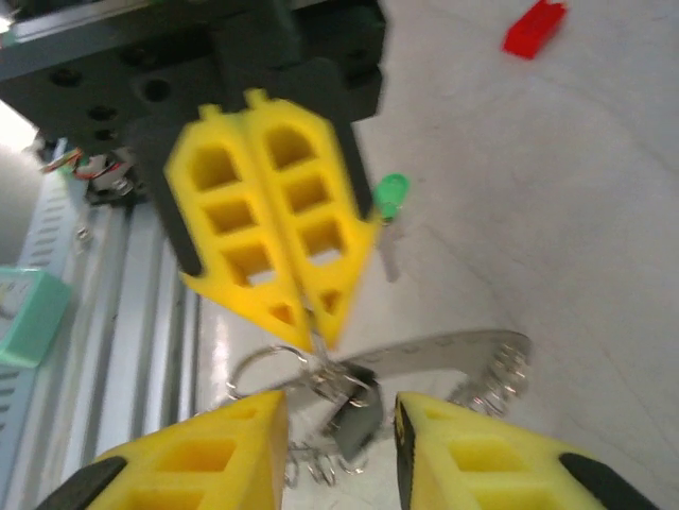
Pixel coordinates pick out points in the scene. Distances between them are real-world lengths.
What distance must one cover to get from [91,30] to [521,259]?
0.274 metres

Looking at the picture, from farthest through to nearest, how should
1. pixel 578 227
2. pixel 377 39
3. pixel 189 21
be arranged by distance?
pixel 578 227, pixel 377 39, pixel 189 21

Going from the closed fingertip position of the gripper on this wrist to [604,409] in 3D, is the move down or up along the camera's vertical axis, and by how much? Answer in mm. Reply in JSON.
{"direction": "down", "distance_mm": 52}

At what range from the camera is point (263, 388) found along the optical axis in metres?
0.261

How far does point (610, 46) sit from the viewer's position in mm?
391

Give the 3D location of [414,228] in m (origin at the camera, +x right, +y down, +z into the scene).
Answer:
(0.059, -0.020, 0.310)

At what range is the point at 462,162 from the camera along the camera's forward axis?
0.338 m

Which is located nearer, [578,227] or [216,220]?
[216,220]

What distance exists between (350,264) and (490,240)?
0.223 metres

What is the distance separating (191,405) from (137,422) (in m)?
0.035

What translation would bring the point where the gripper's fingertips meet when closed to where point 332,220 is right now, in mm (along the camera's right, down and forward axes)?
(-2, -44, 9)

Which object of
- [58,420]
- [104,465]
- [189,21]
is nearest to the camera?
[104,465]

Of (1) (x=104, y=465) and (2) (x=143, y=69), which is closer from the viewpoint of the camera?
(1) (x=104, y=465)

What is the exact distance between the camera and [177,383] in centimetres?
27.0

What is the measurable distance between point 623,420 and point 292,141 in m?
0.248

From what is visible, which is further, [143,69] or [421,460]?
[143,69]

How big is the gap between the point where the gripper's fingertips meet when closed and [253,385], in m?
0.184

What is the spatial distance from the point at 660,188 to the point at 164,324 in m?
0.374

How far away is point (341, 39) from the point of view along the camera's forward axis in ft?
0.393

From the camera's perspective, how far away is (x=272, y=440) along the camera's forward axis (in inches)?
2.98

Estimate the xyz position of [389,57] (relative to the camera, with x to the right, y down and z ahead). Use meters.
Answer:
(0.055, -0.198, 0.414)

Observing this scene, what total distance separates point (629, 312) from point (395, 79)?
27.7 centimetres

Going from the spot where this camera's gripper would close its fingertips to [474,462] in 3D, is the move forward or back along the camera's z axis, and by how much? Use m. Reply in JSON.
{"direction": "back", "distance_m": 0.021}

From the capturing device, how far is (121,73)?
99mm

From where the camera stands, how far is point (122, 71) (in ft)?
0.323

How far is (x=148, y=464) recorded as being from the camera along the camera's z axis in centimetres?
6.2

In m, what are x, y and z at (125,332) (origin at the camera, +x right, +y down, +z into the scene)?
(-0.146, 0.053, 0.290)
